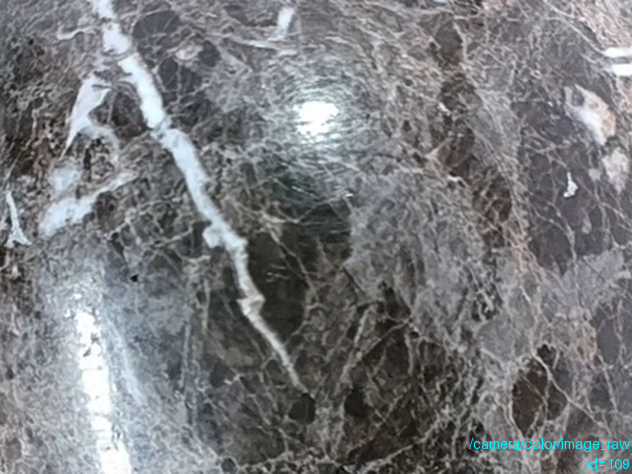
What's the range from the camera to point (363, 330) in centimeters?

10.1

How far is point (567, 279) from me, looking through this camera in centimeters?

10.2

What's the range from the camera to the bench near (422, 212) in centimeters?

10.6

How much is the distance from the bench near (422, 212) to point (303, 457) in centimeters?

5.9

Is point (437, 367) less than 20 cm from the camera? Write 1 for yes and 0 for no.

1

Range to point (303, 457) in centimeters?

9.6

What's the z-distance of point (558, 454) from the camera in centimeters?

9.4

